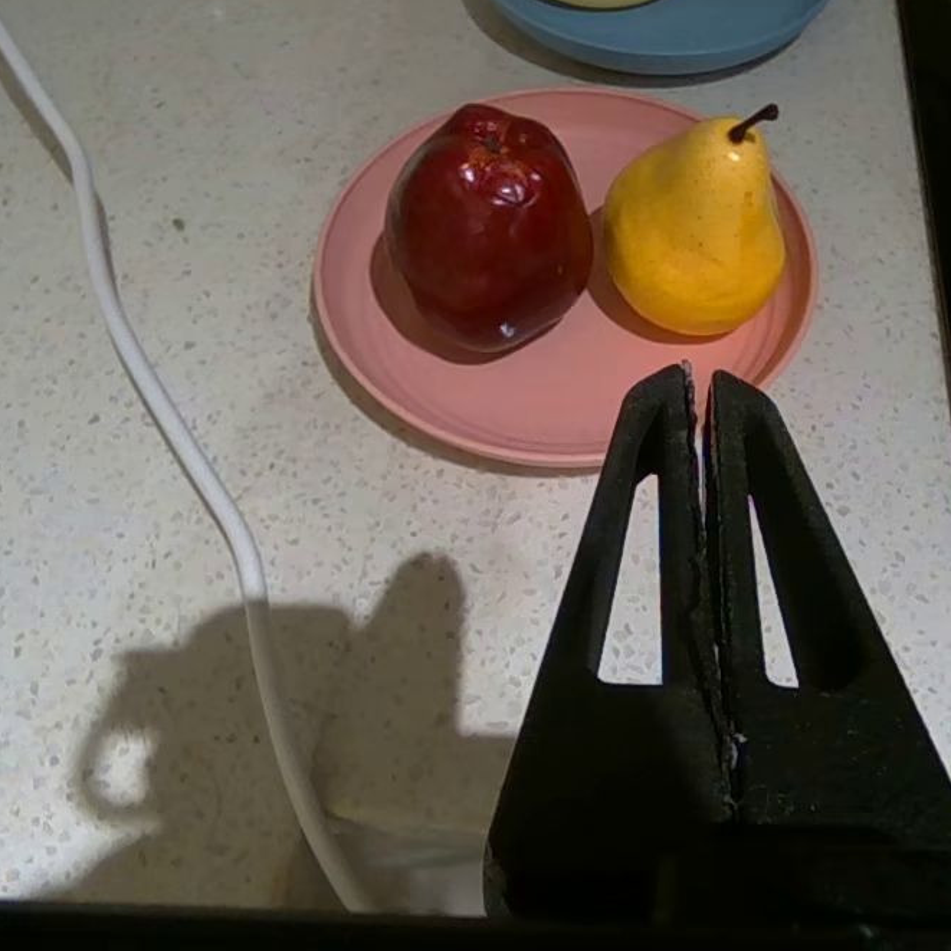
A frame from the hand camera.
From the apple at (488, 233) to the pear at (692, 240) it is 7.1 cm.
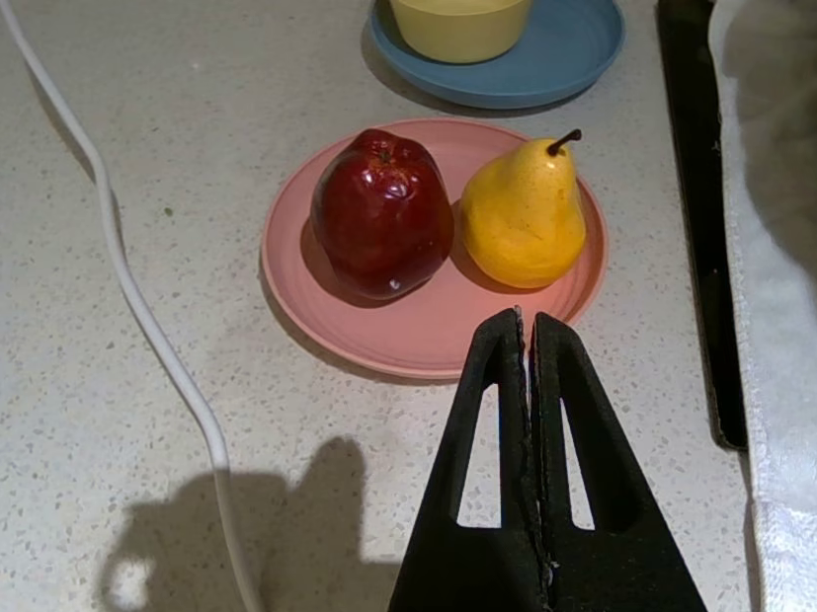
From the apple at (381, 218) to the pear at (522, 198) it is 7.0 cm.
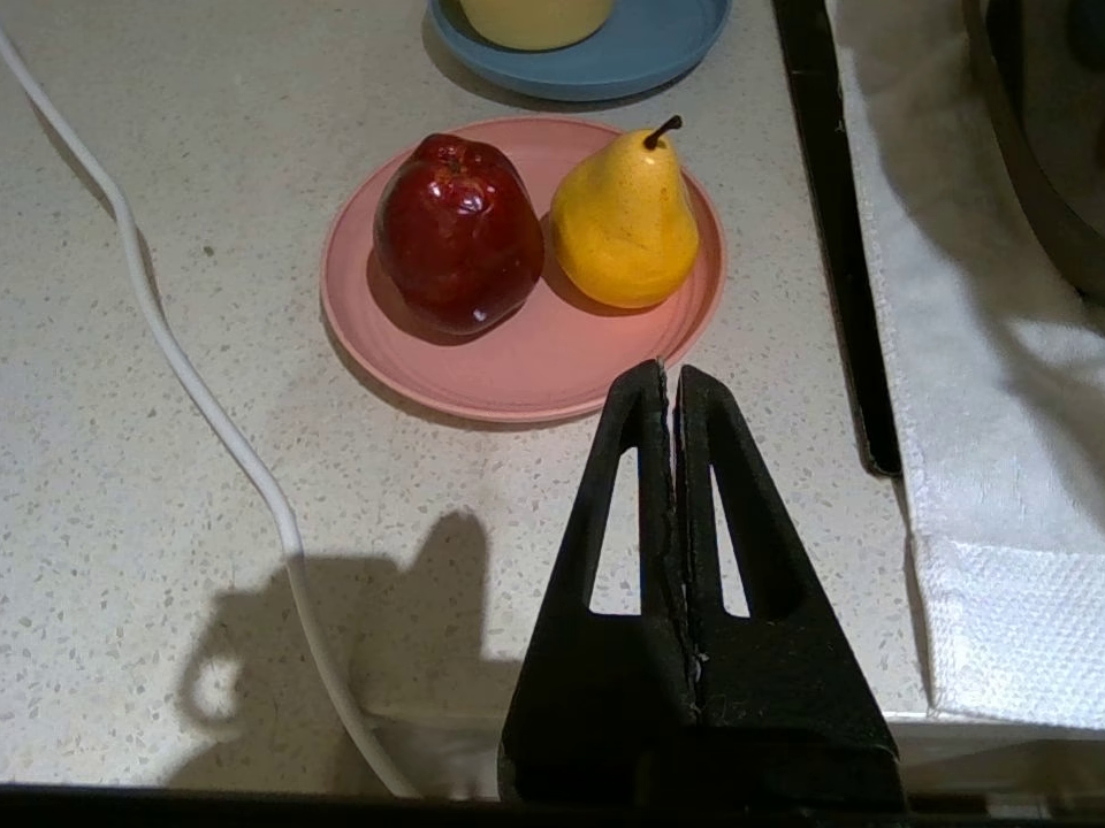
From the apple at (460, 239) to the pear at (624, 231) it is 7.0 cm.
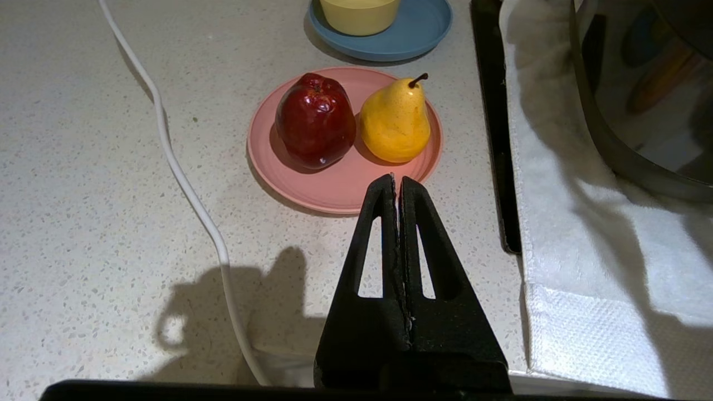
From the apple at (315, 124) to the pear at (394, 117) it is 7.0 cm.
